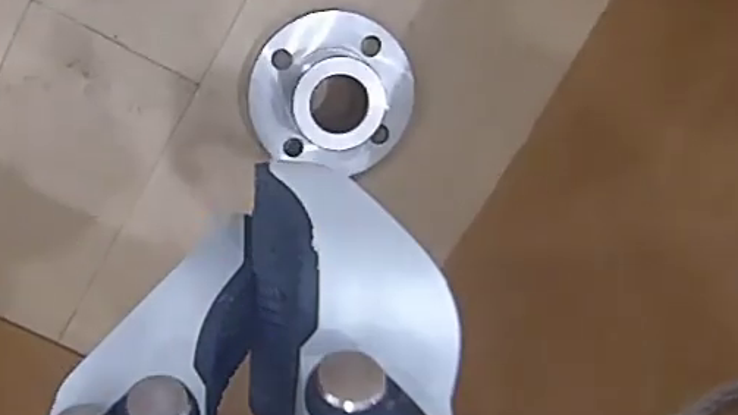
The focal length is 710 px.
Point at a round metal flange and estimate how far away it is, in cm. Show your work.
Position in the image: (330, 87)
Edges: (250, 71), (412, 106)
Size in the image = √((412 - 250)² + (106 - 71)²) = 166 px
Real size ≈ 5.6 cm
Distance from the camera = focal length · real size / size in the image = 710 · 5.6 / 166 = 24.0 cm
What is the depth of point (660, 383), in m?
0.15
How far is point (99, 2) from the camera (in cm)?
22.8
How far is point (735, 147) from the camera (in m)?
0.16
